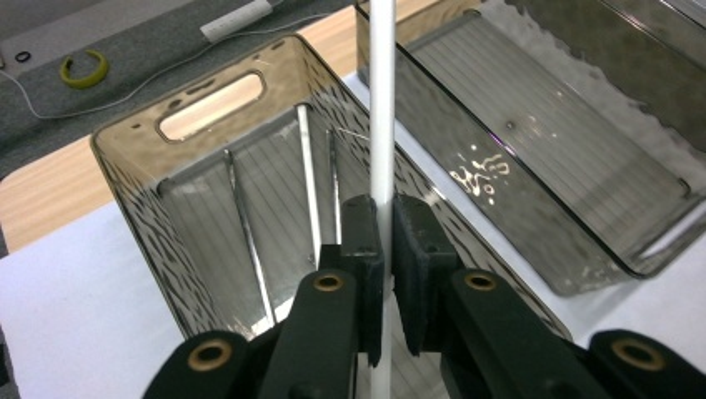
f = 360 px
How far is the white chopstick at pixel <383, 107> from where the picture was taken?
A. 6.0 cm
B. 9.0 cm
B
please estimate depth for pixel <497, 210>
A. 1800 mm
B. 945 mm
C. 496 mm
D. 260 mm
D
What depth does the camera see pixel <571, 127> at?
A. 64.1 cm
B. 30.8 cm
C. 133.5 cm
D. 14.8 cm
B
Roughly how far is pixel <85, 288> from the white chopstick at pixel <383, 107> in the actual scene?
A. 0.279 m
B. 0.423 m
A
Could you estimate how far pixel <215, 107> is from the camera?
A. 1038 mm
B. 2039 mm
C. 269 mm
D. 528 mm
C
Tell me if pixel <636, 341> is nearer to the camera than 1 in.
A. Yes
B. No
B
